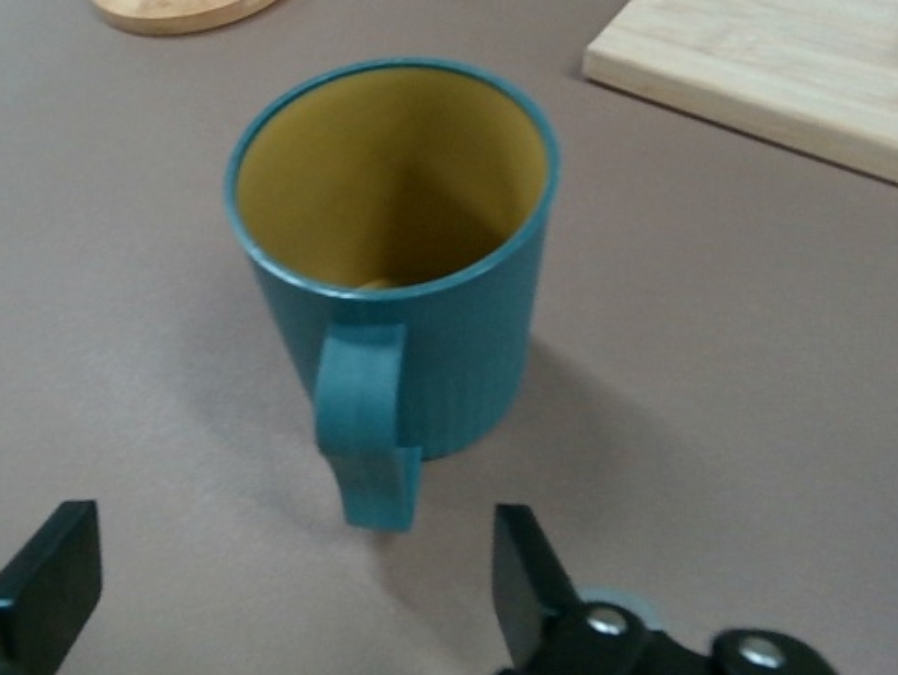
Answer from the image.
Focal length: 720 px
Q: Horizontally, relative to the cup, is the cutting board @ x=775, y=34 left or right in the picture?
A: right
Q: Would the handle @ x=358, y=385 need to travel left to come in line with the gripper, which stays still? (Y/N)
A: Y
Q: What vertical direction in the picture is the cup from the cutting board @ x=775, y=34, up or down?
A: down
